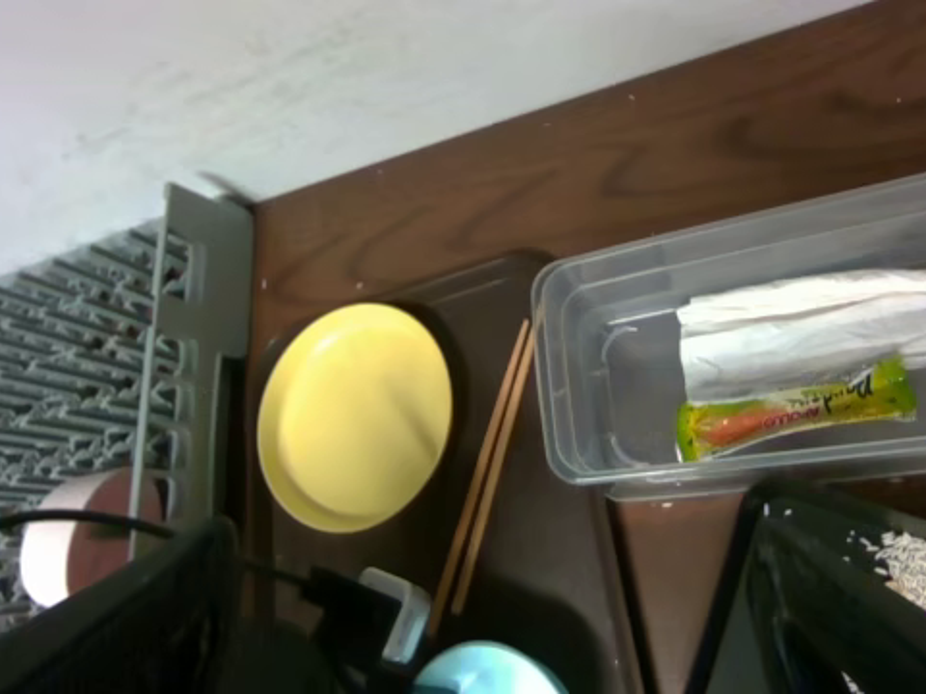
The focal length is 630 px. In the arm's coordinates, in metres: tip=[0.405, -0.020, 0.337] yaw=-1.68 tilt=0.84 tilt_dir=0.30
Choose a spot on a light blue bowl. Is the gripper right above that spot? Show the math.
Light blue bowl: pixel (481, 666)
Going straight down, the gripper lands at: (710, 560)
Gap right in the image ~ -0.143 m
Gap up in the image ~ -0.065 m
Image right, in the arm's axes = (cos(yaw), sin(yaw)) = (cos(-1.68), sin(-1.68)) = (-0.109, -0.994)
Image up, in the arm's axes = (-sin(yaw), cos(yaw)) = (0.994, -0.109)
Move = gap right * image right + gap up * image up = -0.143 * (-0.109, -0.994) + (-0.065) * (0.994, -0.109) = (-0.049, 0.149) m
New position = tip + move = (0.405, -0.020) + (-0.049, 0.149) = (0.356, 0.129) m
Length of the move = sqrt((-0.049)**2 + 0.149**2) = 0.157 m
Lined up (within 0.02 m)? 0.157 >= 0.02, so no
